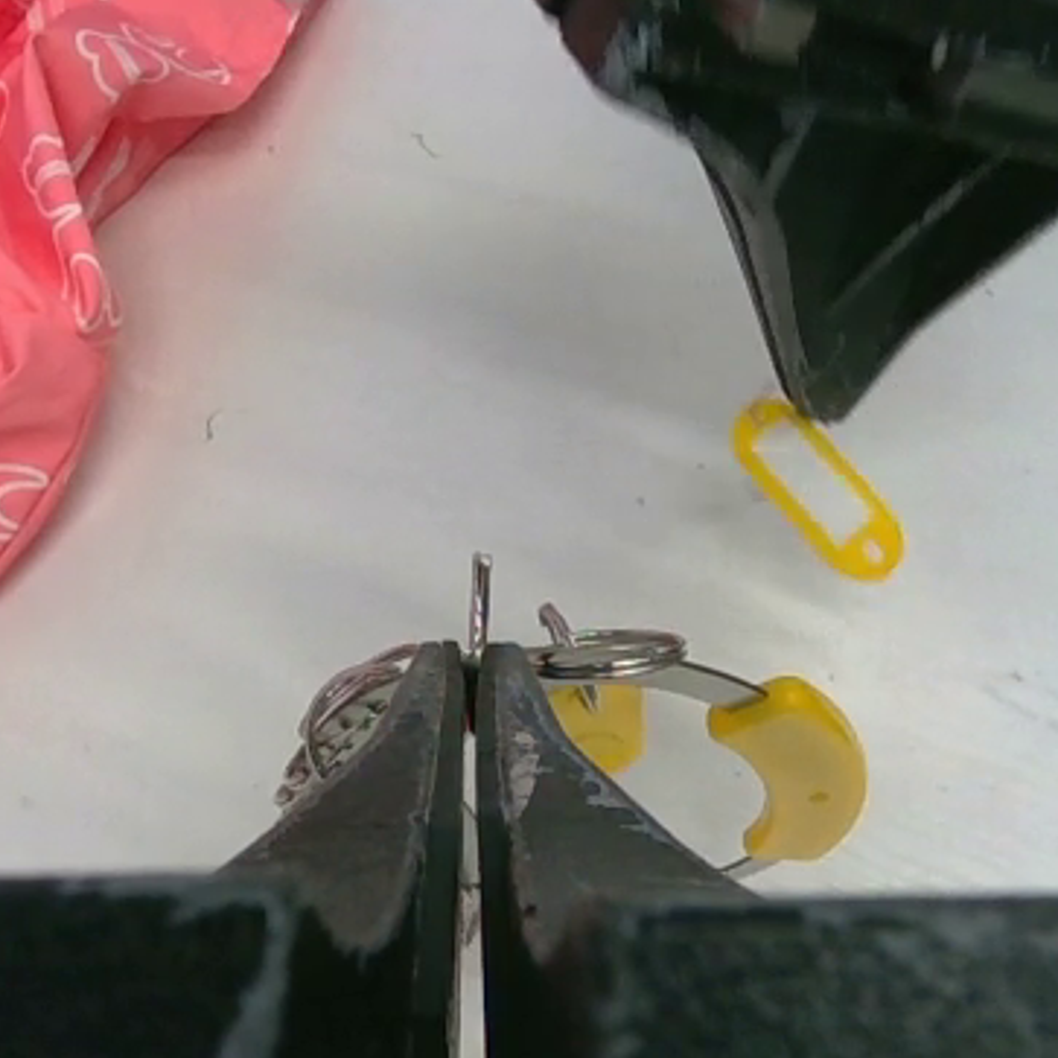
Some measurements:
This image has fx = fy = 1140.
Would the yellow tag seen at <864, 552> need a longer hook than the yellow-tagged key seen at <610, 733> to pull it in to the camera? Yes
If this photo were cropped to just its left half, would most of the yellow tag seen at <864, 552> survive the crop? No
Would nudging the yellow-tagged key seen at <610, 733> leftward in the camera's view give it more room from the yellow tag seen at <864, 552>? Yes
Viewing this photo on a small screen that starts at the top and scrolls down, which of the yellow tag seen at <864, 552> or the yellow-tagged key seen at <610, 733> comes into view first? The yellow tag
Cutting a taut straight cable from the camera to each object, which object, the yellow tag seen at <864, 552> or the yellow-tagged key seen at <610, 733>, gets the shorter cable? The yellow-tagged key
